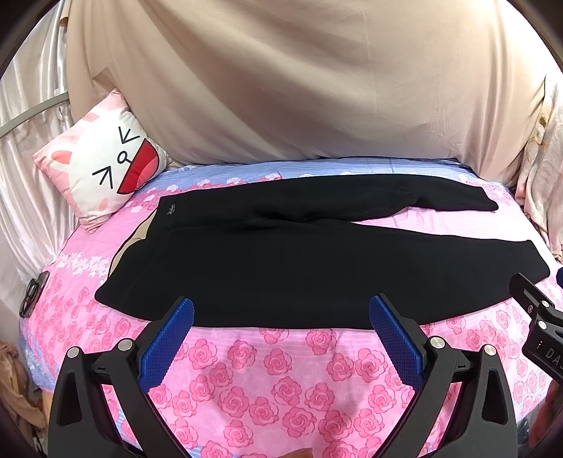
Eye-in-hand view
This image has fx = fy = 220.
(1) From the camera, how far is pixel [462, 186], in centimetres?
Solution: 41.4 cm.
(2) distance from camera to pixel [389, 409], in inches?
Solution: 5.5 in.
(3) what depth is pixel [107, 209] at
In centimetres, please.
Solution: 45.5 cm.
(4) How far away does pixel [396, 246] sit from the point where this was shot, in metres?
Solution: 0.297 m.
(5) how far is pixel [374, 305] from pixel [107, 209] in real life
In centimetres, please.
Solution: 64.9 cm.
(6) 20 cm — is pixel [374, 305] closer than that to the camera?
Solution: Yes.
